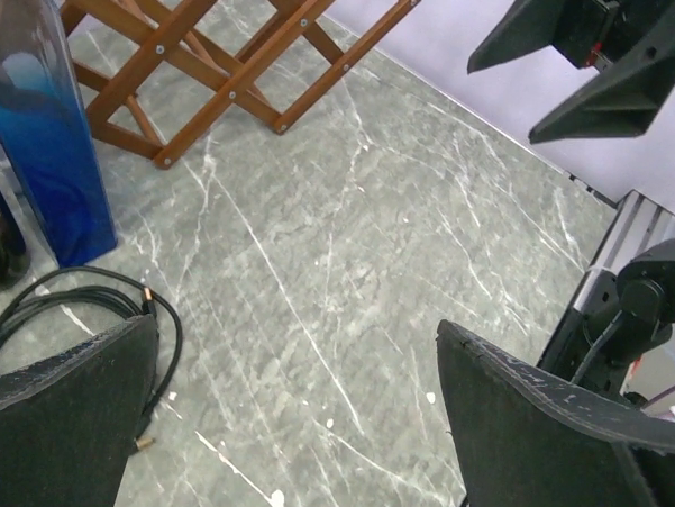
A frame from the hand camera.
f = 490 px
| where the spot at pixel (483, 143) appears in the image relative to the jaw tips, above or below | above |
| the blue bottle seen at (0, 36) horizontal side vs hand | left |
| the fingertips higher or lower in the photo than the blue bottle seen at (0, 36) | lower |
